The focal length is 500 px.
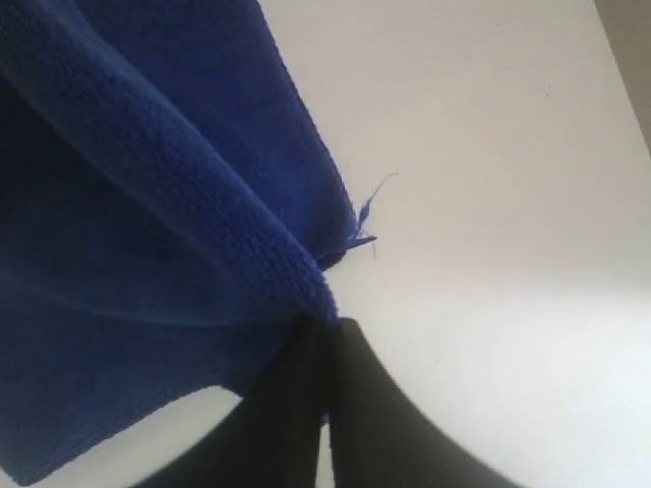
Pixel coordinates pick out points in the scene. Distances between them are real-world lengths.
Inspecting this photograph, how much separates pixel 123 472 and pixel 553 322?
0.282m

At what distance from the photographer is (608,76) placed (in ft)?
1.354

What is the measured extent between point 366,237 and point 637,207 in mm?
273

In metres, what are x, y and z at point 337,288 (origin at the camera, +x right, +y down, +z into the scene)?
(0.007, 0.036, 0.267)

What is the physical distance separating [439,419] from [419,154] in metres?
0.156

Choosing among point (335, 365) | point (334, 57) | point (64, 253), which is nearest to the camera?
point (335, 365)

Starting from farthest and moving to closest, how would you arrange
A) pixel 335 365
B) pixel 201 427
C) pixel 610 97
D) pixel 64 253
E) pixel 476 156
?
pixel 610 97, pixel 476 156, pixel 201 427, pixel 64 253, pixel 335 365

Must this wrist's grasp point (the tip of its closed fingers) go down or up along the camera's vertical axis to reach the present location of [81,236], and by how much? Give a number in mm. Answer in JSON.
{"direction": "up", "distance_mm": 27}

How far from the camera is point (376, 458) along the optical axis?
2.57 inches

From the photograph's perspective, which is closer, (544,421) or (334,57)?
(334,57)

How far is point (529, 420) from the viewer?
1.083 ft

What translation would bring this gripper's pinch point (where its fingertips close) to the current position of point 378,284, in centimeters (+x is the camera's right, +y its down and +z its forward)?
(3.1, 0.4, 16.0)

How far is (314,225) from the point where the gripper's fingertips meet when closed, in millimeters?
127

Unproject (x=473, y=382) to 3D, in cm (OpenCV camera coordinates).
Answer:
(9.1, 10.0, 30.9)

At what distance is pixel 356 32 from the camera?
0.941 ft

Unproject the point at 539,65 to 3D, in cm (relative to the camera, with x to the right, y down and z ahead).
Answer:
(15.7, -11.3, 36.9)

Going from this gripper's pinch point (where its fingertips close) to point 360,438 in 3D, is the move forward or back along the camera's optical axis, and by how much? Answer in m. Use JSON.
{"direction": "back", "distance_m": 0.050}

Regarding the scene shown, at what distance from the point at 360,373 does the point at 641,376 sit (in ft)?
1.325

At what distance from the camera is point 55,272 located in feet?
0.518

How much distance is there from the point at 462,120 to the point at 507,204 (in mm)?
65

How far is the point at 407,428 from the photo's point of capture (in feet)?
0.241

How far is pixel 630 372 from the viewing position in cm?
39.0

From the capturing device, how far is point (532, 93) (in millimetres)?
362

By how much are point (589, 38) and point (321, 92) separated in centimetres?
26.2

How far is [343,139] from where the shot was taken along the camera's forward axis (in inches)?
10.86

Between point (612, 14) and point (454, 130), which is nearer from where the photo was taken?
point (454, 130)

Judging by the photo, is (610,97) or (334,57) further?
(610,97)
